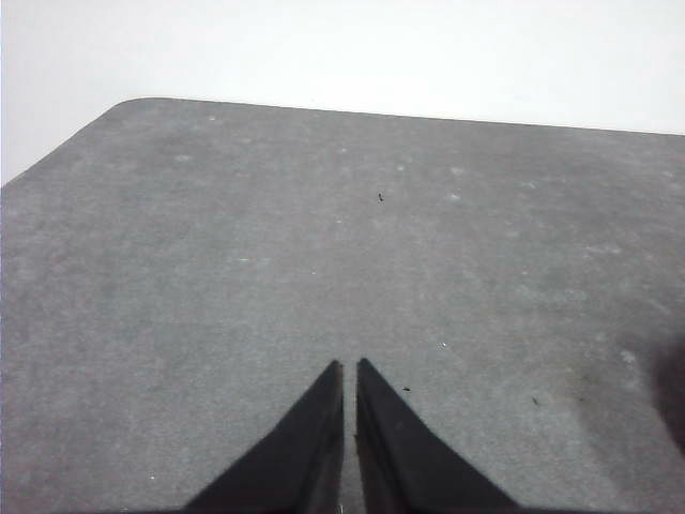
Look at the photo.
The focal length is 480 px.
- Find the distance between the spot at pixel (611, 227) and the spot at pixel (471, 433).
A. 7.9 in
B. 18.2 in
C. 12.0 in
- C
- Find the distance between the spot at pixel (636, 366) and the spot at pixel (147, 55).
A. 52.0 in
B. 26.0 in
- B
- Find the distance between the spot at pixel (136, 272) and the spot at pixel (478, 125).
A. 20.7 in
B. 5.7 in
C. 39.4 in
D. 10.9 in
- A
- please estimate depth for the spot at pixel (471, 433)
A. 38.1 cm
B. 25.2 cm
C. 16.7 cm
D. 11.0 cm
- B
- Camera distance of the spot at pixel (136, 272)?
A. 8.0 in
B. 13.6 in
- B
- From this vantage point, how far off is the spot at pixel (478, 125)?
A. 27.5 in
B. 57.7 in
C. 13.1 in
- A
